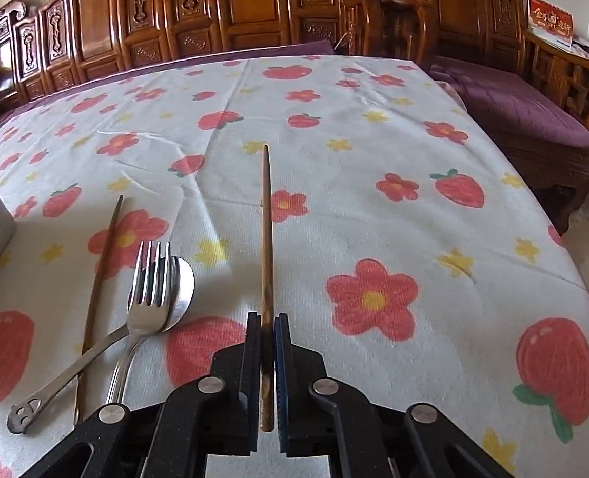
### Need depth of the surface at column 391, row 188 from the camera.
0.247 m

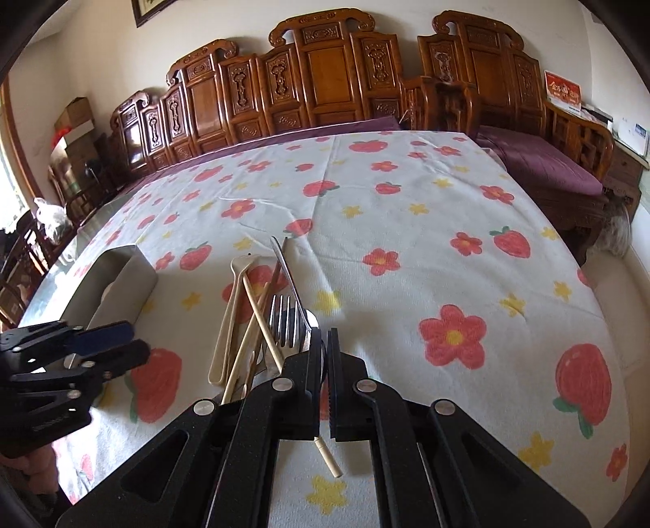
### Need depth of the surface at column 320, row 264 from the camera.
0.244 m

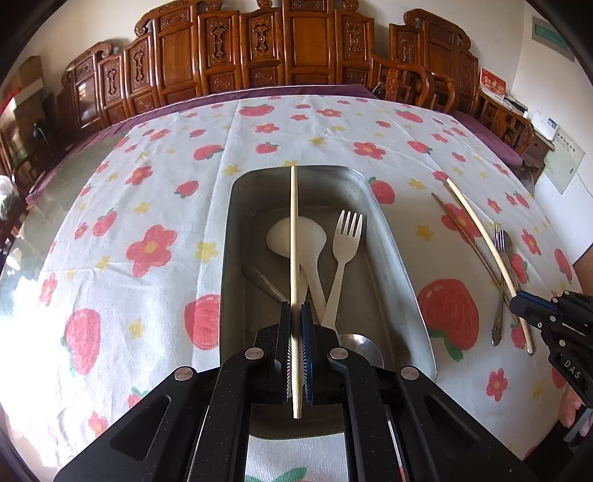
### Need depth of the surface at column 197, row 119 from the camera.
0.430 m

